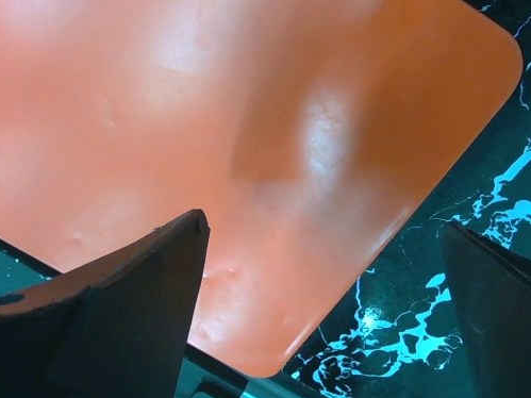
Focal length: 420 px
The orange rectangular plastic lid lies to the gripper's left.
Along where the gripper points, the separation between its tips and the orange rectangular plastic lid is 0.041m.
